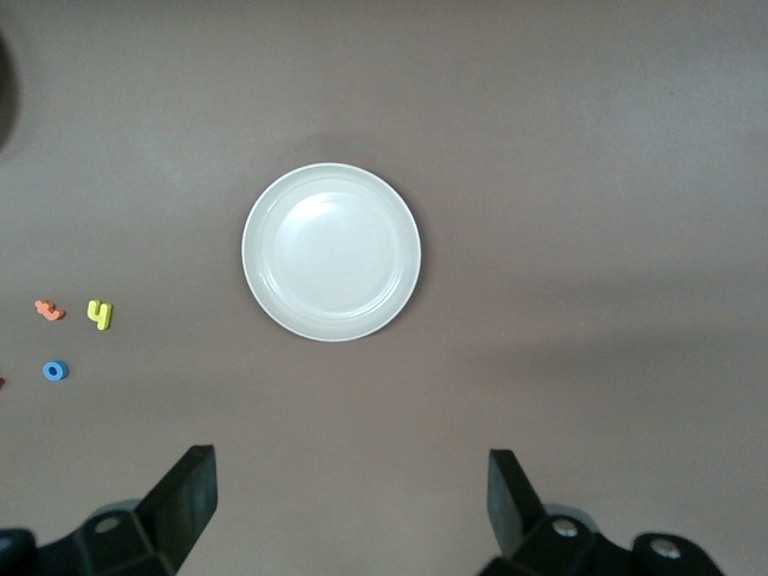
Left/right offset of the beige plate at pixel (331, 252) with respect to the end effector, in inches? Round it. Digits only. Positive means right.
-2
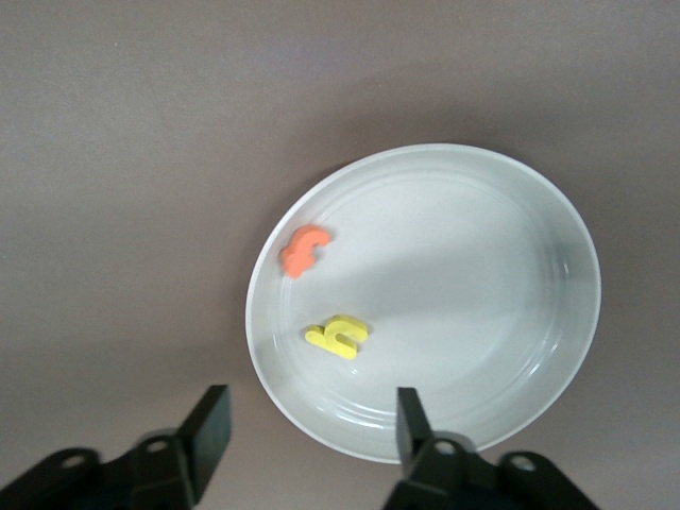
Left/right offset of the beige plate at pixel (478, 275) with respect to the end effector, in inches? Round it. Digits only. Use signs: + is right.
4
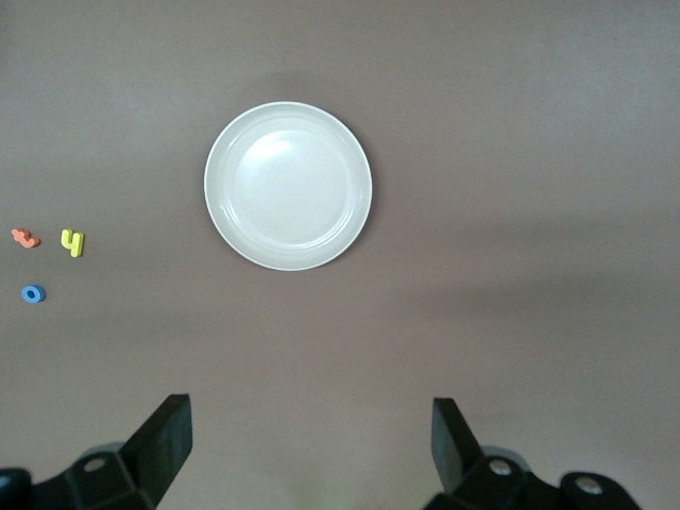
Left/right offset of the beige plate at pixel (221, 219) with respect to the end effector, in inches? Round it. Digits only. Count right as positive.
-5
